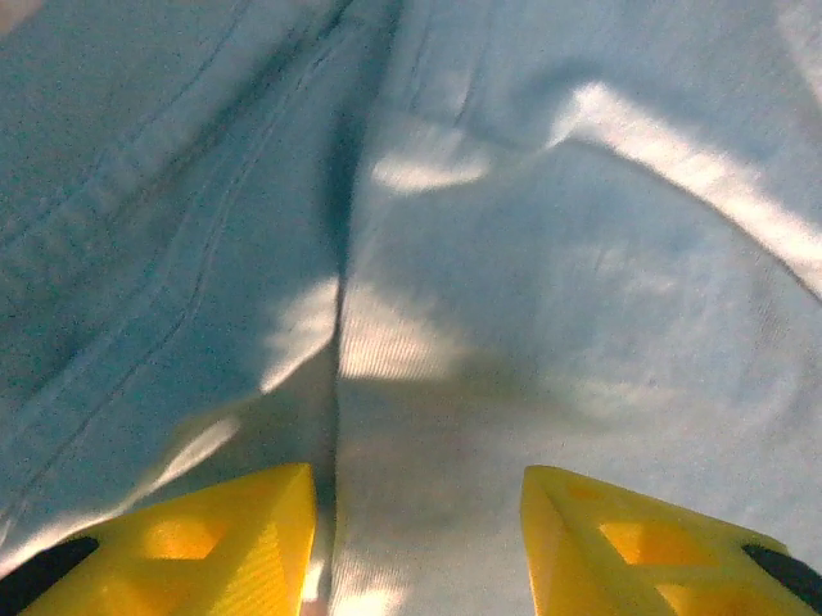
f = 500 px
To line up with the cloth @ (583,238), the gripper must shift right.
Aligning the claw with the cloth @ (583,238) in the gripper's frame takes 3 cm to the right and 4 cm up.
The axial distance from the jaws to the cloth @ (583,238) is 3 cm.
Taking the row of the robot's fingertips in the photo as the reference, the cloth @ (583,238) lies above it.
